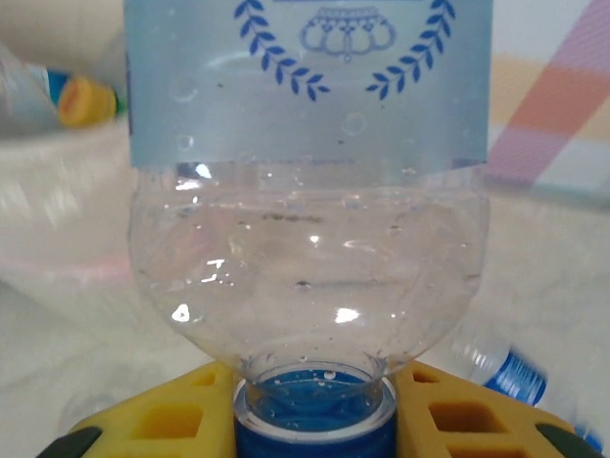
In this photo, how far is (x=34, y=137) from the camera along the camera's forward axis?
0.233m

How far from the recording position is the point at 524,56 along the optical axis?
16.75 inches

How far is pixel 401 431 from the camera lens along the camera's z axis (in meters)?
0.067

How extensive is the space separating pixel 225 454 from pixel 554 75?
0.518m

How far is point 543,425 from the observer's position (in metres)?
0.061

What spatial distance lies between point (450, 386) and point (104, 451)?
0.059 m

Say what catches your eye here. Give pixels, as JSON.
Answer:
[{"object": "clear bottle", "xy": [309, 240]}]

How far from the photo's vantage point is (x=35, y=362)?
14.69 inches

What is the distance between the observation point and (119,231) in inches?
6.79

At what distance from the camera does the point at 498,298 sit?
45.7 cm

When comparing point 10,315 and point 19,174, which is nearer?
point 19,174

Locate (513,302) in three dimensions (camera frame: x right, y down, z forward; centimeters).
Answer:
(24.0, 8.4, 45.7)

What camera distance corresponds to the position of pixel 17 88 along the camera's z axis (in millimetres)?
234

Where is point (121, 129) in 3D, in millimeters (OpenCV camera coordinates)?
(-64, -35, 141)

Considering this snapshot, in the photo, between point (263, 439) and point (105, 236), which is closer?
point (263, 439)

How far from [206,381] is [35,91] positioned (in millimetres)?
241

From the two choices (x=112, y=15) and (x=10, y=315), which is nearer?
(x=112, y=15)

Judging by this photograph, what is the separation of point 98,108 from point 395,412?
0.733 ft
